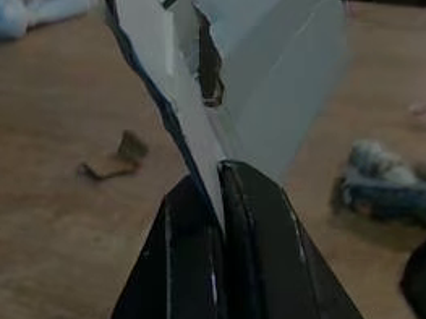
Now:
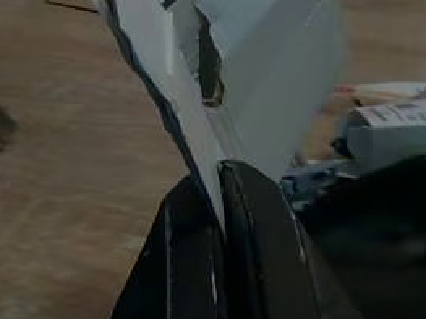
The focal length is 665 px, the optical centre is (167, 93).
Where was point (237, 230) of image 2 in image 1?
on the gripper
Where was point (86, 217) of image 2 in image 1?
hidden
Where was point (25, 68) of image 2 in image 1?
[122, 94]
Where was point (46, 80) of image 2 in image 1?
[148, 104]
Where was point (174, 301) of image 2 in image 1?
on the gripper
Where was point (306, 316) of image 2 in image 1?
on the gripper
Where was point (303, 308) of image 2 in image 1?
on the gripper
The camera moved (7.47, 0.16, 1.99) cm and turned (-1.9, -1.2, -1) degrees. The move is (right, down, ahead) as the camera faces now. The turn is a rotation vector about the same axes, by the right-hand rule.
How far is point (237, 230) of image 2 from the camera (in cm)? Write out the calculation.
In image 1: it moves with the camera, so can't triangulate
Estimated depth ≈ 8.3 cm
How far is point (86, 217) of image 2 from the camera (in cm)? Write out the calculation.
In image 1: hidden, so can't triangulate
Estimated depth ≈ 29.3 cm
